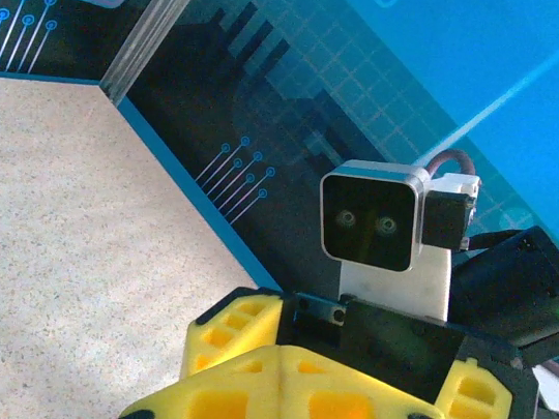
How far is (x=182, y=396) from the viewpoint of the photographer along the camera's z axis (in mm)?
66

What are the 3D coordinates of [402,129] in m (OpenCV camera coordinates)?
(0.191, -0.124, 0.632)

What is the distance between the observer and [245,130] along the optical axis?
0.737 metres

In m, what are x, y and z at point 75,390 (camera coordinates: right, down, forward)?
(-0.203, 0.180, 0.389)

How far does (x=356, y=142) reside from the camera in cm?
66.3

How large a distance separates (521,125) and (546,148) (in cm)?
4.6

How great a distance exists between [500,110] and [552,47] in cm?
9.5

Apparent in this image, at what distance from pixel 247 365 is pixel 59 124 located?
2.145 feet

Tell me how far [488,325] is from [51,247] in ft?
1.519

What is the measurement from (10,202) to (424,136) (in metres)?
0.572

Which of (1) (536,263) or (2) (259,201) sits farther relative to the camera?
(2) (259,201)

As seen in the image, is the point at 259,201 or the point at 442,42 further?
the point at 259,201

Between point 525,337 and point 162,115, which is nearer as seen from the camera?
point 525,337

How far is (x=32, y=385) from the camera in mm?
366

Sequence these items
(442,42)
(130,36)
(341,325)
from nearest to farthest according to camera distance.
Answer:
(341,325) → (442,42) → (130,36)

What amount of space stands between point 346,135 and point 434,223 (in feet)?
1.733

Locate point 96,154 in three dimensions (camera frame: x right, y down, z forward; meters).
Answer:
(-0.289, -0.087, 0.633)

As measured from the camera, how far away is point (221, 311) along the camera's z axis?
0.565 ft

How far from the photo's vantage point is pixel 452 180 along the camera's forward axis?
0.547 ft

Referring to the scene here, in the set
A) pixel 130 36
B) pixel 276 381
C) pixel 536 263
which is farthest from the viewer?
pixel 130 36

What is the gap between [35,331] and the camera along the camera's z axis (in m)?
0.399

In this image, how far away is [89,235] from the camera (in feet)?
1.715

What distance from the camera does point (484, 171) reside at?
599mm
